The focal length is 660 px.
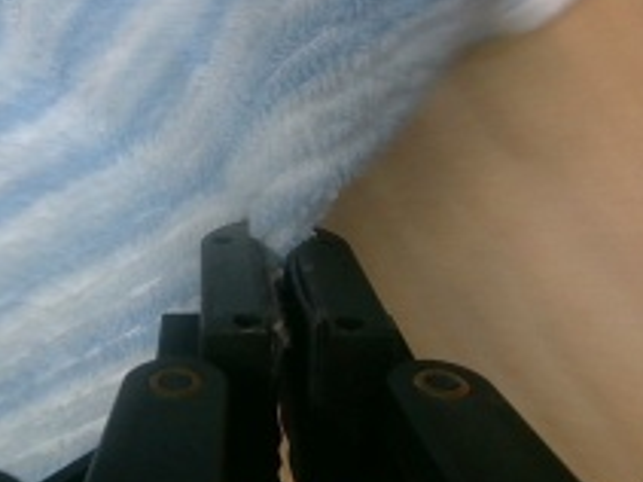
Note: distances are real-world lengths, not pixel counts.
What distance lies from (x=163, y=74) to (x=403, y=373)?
8.9 cm

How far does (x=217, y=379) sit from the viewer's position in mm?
73

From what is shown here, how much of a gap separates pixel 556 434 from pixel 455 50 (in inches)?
3.58

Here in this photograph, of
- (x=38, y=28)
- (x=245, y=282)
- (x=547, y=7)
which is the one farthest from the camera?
(x=547, y=7)

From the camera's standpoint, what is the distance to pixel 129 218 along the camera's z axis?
0.15m

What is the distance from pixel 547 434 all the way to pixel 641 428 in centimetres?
2.2

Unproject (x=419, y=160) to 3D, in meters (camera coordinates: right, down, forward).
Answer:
(0.021, -0.018, 0.157)

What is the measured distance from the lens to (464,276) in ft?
0.52

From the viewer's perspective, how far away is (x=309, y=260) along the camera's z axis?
3.91 inches

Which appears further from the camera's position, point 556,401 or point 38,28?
point 556,401

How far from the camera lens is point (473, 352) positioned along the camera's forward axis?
160 millimetres

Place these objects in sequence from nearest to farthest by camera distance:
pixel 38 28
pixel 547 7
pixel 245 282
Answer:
1. pixel 245 282
2. pixel 38 28
3. pixel 547 7

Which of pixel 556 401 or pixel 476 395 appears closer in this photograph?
pixel 476 395

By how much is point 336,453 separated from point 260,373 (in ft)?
0.04

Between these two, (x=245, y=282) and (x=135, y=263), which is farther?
(x=135, y=263)

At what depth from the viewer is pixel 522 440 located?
6.8 centimetres

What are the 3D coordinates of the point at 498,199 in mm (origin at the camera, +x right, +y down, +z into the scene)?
(39, -9, 160)

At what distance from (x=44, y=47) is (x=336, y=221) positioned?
76 mm

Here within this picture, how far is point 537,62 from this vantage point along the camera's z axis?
16.0cm

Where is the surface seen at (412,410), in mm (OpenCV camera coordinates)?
(9, 18, 72)

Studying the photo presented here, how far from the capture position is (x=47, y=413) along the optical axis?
0.14 m

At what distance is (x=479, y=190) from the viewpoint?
15.9 centimetres

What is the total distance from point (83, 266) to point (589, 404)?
4.76 inches
